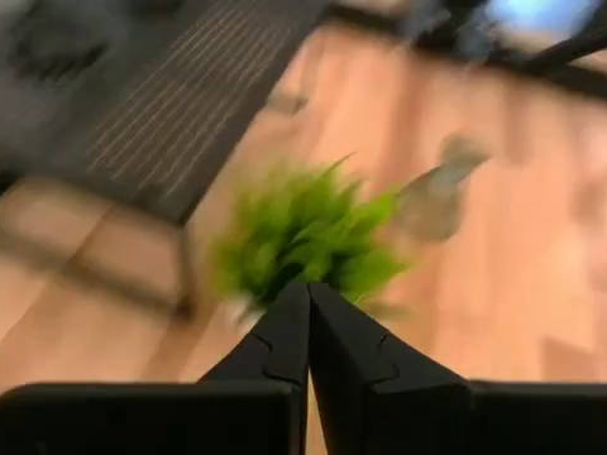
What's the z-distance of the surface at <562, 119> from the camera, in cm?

62.8 cm.

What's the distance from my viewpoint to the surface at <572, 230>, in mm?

477 mm.

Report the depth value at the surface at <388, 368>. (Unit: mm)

63 mm.

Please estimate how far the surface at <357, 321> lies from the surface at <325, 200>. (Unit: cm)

16.8 cm.

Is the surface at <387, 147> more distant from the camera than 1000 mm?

No.

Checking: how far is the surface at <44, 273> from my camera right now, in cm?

32.7 cm.

